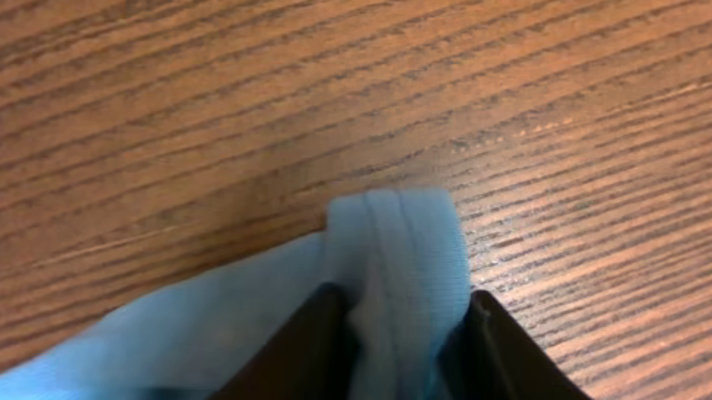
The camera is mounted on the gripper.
Straight-line distance, gripper fingertips to the blue fabric at pixel (161, 352)? 4.9 cm
